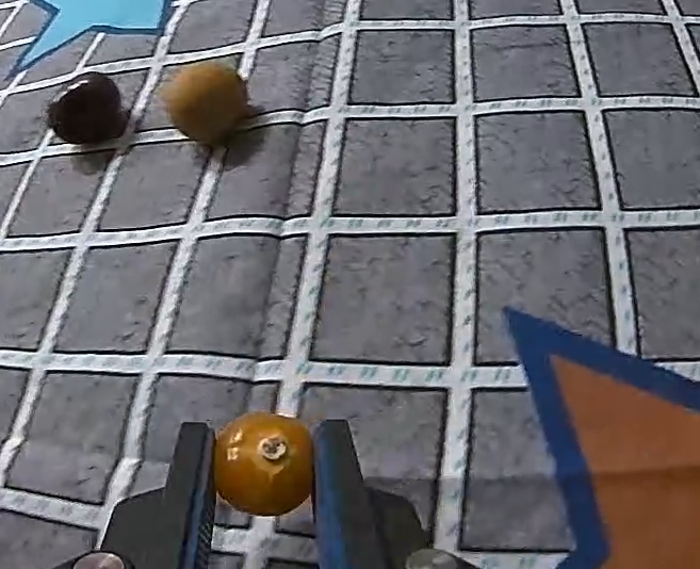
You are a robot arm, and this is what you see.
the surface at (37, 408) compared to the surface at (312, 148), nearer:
the surface at (37, 408)
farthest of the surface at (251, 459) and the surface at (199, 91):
the surface at (199, 91)
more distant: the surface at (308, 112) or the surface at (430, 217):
the surface at (308, 112)
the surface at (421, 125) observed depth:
19.2 centimeters
